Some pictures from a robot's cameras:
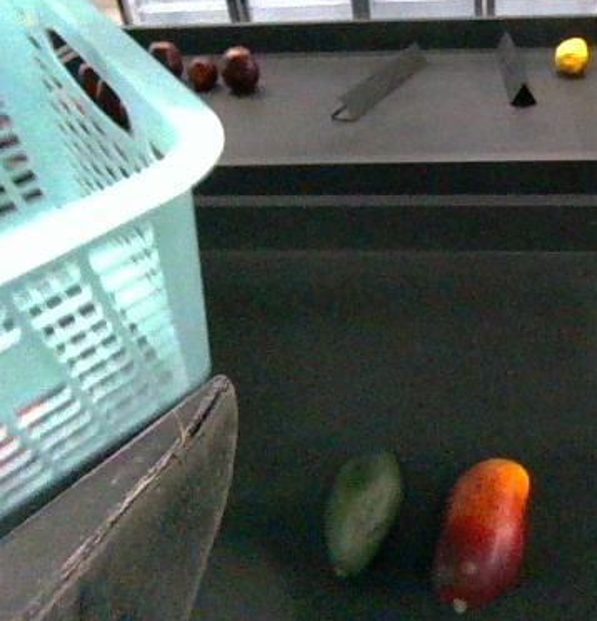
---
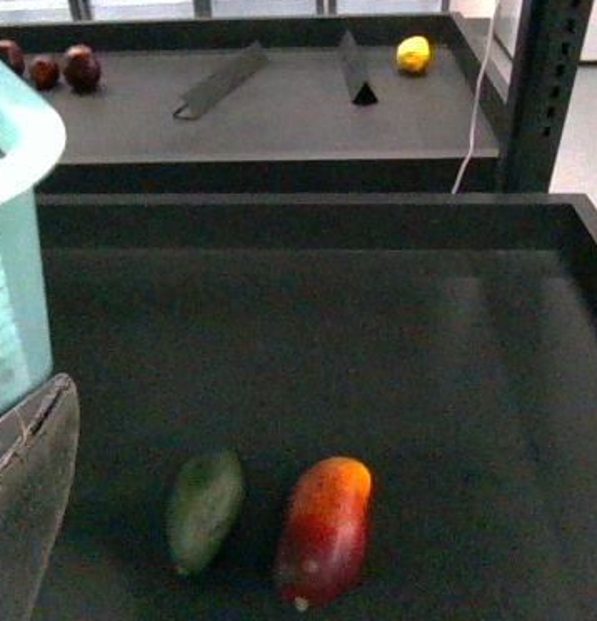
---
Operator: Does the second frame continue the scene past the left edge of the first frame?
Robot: No
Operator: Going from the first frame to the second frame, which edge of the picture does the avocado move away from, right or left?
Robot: Right
